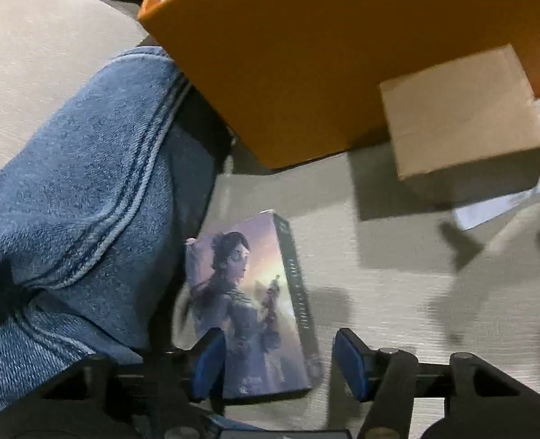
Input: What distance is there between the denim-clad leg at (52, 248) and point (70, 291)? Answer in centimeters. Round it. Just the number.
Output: 2
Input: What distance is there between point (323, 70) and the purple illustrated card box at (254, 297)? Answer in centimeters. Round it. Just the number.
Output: 10
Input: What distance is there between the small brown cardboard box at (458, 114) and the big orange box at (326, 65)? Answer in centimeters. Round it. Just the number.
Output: 6
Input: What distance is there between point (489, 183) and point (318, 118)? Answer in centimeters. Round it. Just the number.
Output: 8
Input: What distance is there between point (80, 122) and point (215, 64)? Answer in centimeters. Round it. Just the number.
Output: 8
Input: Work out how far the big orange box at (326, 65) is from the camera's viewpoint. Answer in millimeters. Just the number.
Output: 126
